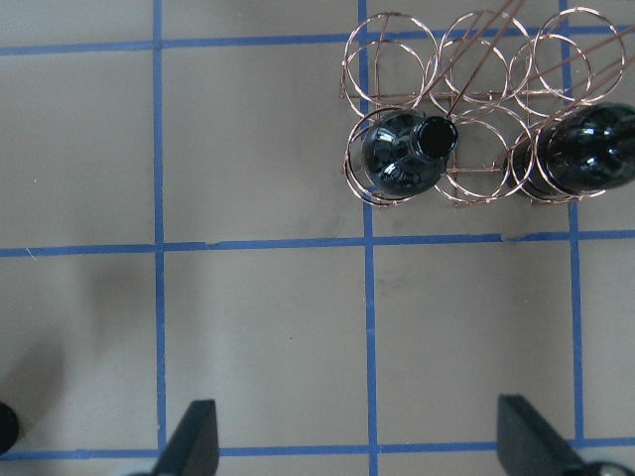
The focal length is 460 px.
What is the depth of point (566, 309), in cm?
53.0
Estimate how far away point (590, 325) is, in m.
0.53
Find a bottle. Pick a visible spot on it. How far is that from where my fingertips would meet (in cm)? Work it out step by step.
Where the fingertips would meet: at (353, 404), depth ≈ 16.0 cm
Bottle: at (585, 154), depth ≈ 37.1 cm
Forward = object depth - fingertip depth = 37.1 - 16.0 = 21.1 cm
Right of the fingertips ≈ 20.3 cm
Down from the fingertips ≈ -12.5 cm
Straight-line distance = √(forward² + right² + down²) = √(21.1² + 20.3² + (-12.5)²) = 31.8 cm
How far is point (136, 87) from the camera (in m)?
0.54
